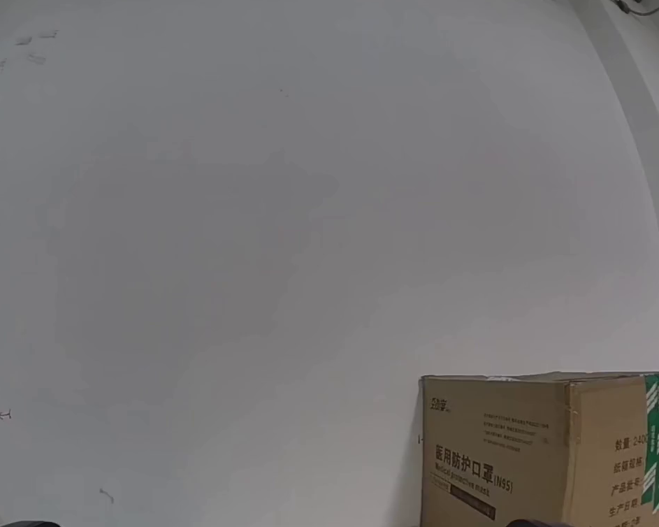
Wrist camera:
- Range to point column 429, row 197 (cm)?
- ~126.9 cm
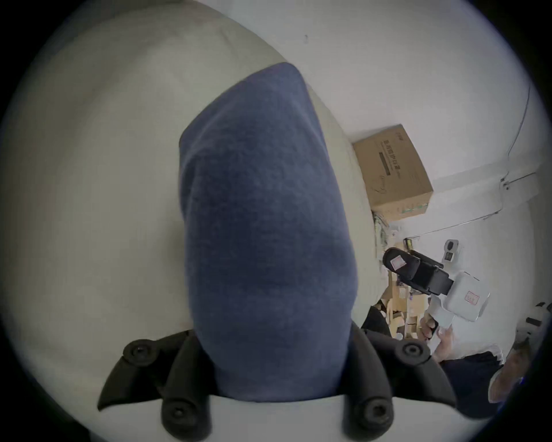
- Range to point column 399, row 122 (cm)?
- ~89.0 cm
